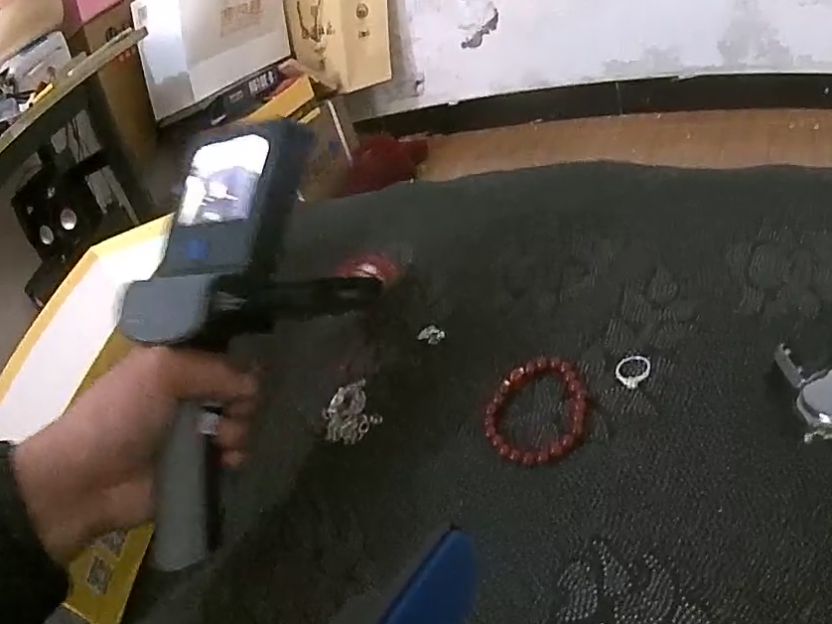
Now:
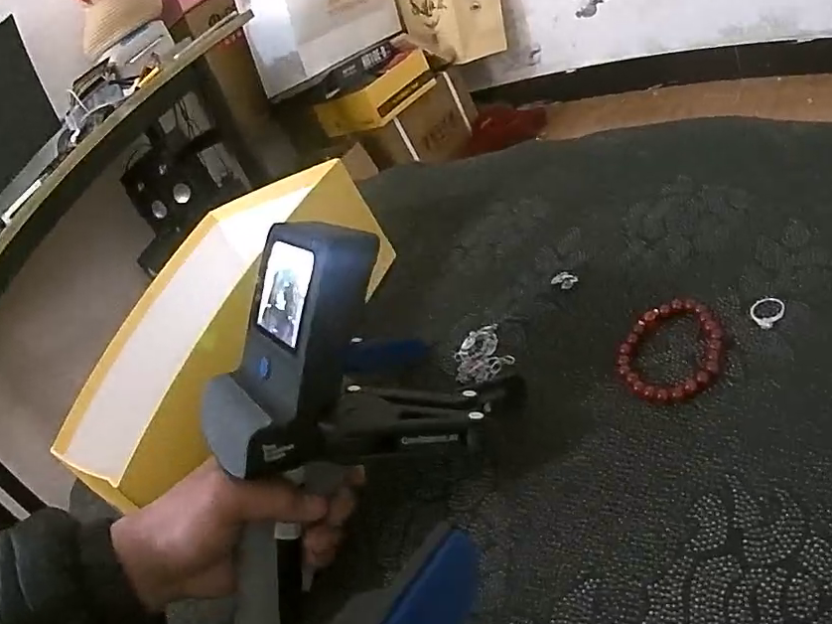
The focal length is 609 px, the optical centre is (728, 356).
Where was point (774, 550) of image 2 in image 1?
[646, 618]
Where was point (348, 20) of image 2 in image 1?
[240, 42]
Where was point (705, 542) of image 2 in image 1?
[576, 610]
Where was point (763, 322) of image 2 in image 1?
[629, 381]
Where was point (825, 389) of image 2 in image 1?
[691, 449]
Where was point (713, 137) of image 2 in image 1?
[584, 183]
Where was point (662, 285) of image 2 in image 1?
[528, 341]
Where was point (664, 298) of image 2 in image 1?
[530, 356]
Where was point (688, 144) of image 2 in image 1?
[559, 190]
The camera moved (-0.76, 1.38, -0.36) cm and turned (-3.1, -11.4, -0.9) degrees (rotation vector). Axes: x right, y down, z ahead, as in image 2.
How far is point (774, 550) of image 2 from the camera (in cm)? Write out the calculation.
Same point in image 1: (646, 618)
Lens distortion: too large to triangulate
Estimated depth ≈ 24.8 cm
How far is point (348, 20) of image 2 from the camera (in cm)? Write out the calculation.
Same point in image 1: (240, 42)
Lens distortion: too large to triangulate
Estimated depth ≈ 121.0 cm
